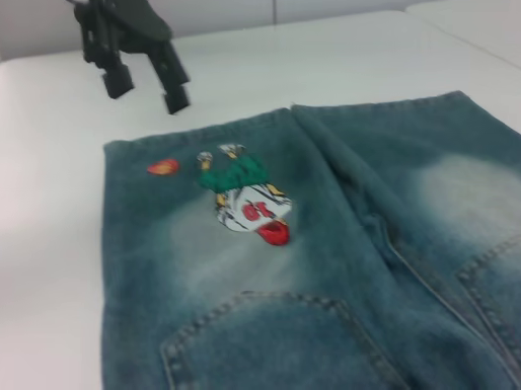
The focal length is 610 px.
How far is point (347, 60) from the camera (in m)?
0.778
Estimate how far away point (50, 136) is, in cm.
62.2
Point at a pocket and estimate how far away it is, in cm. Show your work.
Position in the image: (264, 339)
Opposite edges: (166, 340), (371, 340)
Apparent span = 371 - 166 = 205 px
Physical span: about 11.8 cm
Depth = focal length * physical span / apparent span = 610 * 11.8 / 205 = 35.1 cm
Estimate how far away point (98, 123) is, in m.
0.644
